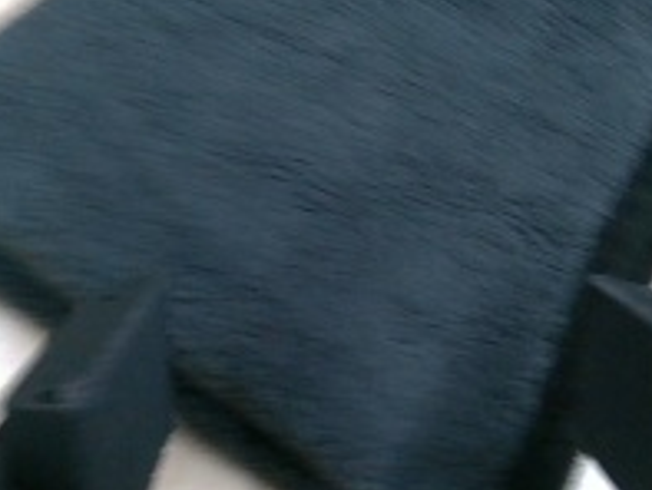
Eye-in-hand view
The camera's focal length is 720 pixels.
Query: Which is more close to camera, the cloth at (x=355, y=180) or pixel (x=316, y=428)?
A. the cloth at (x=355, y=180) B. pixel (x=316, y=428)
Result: B
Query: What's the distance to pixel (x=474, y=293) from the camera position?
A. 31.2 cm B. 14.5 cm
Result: B
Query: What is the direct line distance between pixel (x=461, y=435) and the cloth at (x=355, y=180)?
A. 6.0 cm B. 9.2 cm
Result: A
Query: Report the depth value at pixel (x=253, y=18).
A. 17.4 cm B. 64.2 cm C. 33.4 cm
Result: A
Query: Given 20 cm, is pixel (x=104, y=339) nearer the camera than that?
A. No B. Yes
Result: B
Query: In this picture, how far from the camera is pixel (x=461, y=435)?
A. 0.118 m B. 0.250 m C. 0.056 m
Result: A
